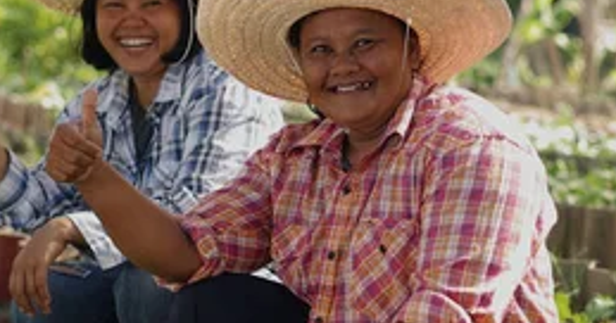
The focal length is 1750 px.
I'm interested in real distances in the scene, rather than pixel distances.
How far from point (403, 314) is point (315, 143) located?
0.53 m

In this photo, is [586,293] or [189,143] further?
[586,293]

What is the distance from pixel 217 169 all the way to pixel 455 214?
1073 millimetres

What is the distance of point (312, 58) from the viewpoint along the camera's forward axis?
292 centimetres

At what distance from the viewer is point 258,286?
10.2ft

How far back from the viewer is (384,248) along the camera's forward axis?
2837mm

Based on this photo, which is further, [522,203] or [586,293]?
[586,293]

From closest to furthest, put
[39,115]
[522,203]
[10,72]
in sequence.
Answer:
1. [522,203]
2. [39,115]
3. [10,72]

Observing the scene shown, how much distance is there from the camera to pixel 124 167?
3.86 metres

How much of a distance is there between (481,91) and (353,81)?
26.7ft

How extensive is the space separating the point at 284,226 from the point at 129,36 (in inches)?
32.9

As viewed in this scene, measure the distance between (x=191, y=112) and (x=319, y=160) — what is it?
721 mm

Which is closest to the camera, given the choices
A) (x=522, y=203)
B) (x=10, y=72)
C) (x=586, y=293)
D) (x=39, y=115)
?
(x=522, y=203)

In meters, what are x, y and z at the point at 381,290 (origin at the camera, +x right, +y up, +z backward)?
(0.12, -0.21, -2.84)

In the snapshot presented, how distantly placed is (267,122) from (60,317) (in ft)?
2.02

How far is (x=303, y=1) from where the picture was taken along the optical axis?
2.98m

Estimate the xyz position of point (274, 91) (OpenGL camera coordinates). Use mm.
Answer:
(-64, 133, -3332)

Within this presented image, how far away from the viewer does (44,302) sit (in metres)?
3.22

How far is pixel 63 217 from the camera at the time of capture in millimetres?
3390

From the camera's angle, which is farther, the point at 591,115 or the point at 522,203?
the point at 591,115

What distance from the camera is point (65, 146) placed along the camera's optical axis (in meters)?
2.79

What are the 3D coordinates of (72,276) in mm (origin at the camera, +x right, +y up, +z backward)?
(-512, -250, -3780)

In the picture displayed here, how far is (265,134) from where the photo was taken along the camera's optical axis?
150 inches
